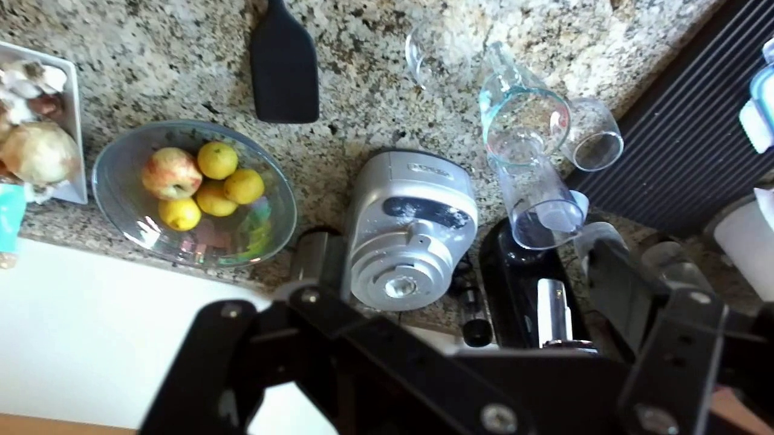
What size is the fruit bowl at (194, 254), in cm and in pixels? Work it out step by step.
Physical size ≈ 29.1 cm
Opposite edges: (92, 184), (295, 203)
Size in pixels = sqrt((295 - 92)^2 + (203 - 184)^2) = 204 px
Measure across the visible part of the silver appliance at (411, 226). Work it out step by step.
Physical size ≈ 27.1 cm
Opposite edges: (404, 310), (418, 152)
Size in pixels = sqrt((418 - 404)^2 + (310 - 152)^2) = 159 px
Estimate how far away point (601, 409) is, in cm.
8.1
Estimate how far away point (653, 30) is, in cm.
62.9
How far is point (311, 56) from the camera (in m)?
0.623
